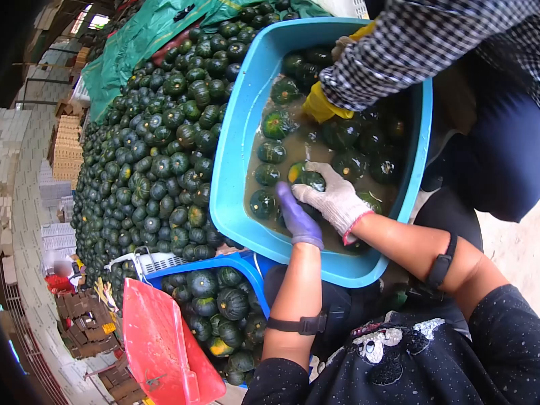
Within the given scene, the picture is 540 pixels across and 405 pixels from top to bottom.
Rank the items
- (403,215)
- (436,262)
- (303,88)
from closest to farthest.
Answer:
(436,262) < (403,215) < (303,88)

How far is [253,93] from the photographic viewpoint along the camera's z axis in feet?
1.713

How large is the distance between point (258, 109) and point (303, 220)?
1.208 ft

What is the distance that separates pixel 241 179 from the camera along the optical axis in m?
0.601

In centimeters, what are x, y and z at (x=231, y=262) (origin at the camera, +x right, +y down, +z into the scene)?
(-9.2, 14.0, 47.3)

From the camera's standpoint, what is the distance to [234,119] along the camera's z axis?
505 millimetres

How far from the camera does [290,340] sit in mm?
291

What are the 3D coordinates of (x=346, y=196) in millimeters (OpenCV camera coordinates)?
(127, -10, 330)

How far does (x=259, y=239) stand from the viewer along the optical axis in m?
0.506

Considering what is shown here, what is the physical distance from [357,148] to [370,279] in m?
0.292

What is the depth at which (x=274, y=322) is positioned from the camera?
324 millimetres

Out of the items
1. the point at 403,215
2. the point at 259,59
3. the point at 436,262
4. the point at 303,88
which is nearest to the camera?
the point at 436,262

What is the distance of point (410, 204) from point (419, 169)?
65mm

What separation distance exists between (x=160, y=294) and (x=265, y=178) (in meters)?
0.460

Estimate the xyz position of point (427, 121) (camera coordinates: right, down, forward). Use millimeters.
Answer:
(281, -147, 275)

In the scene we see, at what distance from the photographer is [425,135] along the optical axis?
0.281 m

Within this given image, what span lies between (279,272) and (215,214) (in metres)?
0.228

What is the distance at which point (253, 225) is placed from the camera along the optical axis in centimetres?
56.8

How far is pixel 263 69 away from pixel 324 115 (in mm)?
229

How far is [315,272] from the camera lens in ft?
1.183

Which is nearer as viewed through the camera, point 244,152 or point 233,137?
point 233,137

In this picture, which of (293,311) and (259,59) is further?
(259,59)
